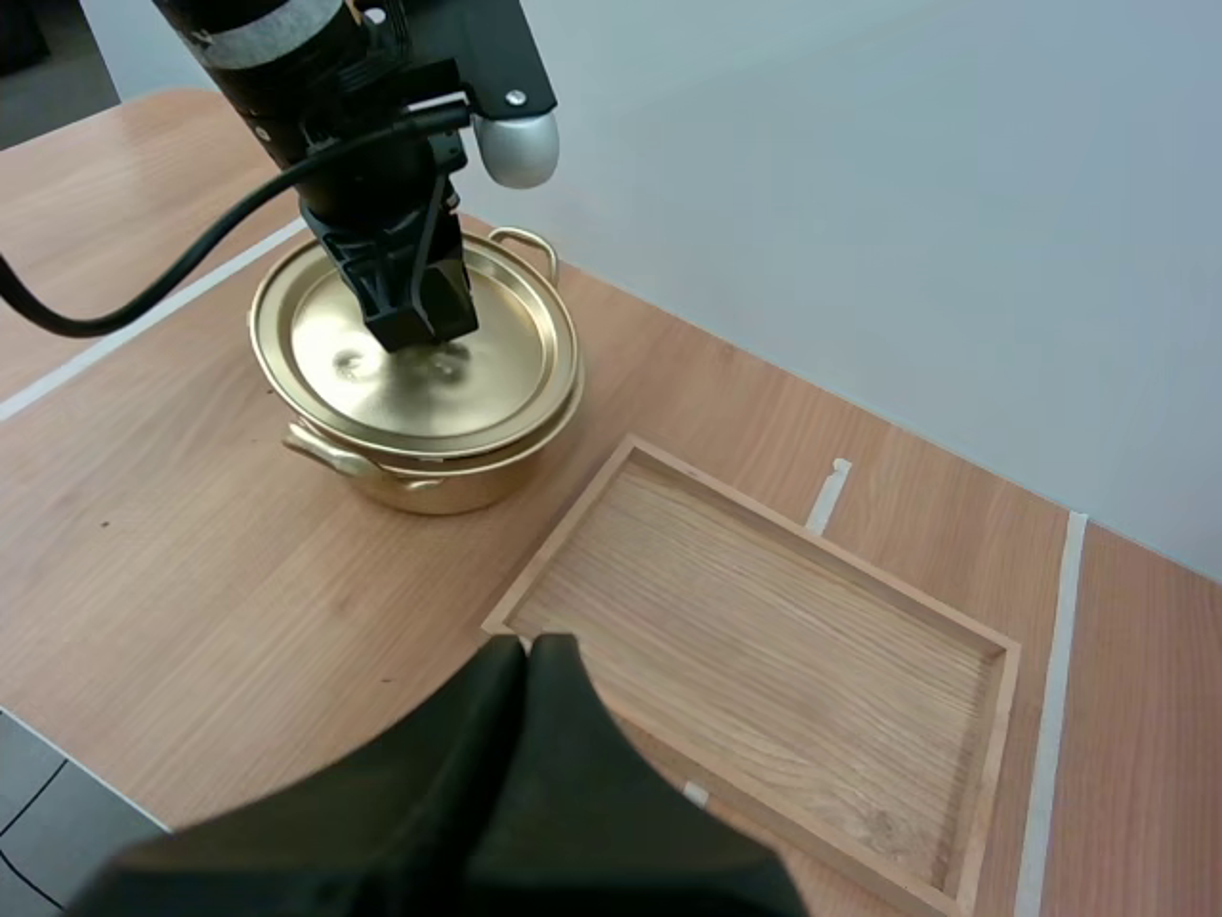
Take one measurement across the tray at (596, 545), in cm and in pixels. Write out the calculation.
Actual size ~ 26.0 cm
Edge pixels: (545, 544), (994, 798)
Size in pixels = sqrt((994 - 545)**2 + (798 - 544)**2) = 516 px
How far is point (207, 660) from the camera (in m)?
0.363
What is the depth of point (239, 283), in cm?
52.5
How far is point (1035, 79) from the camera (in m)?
0.365
